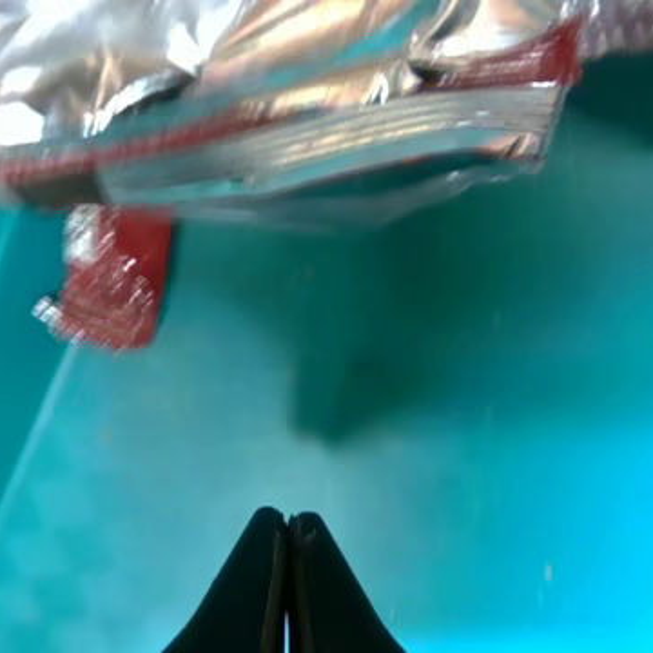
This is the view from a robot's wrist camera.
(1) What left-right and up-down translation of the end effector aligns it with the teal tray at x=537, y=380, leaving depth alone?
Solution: 4.2 centimeters right and 2.2 centimeters up
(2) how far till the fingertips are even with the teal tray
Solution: ~1.3 centimeters
